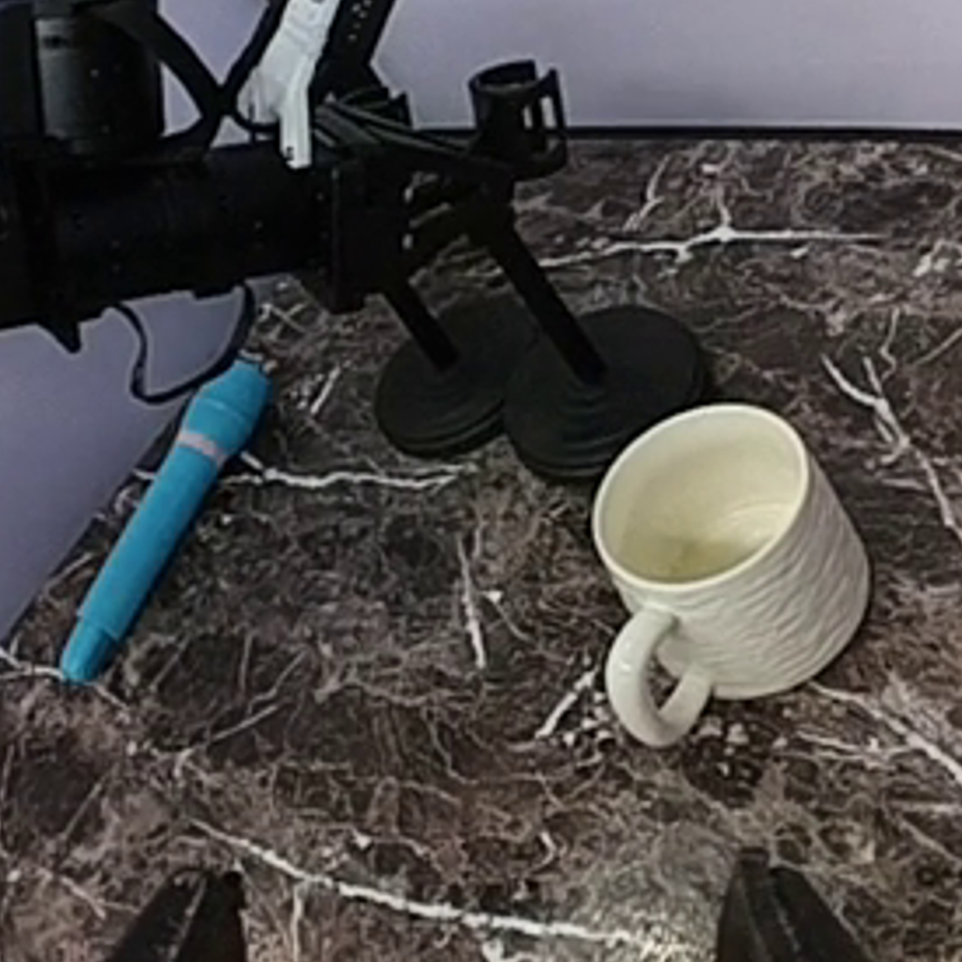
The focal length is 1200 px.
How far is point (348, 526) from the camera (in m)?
0.674
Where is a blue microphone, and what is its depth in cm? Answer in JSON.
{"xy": [225, 404], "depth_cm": 75.9}
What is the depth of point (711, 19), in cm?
73.5
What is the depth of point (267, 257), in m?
0.475
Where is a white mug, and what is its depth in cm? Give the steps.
Position in the image: (708, 508)
Endpoints: (647, 434), (768, 690)
Size in the image = √((768 - 647)² + (690 - 434)²) = 283 px
Actual size ≈ 11.7 cm
Depth = focal length × actual size / size in the image = 1200 × 11.7 / 283 = 49.6 cm
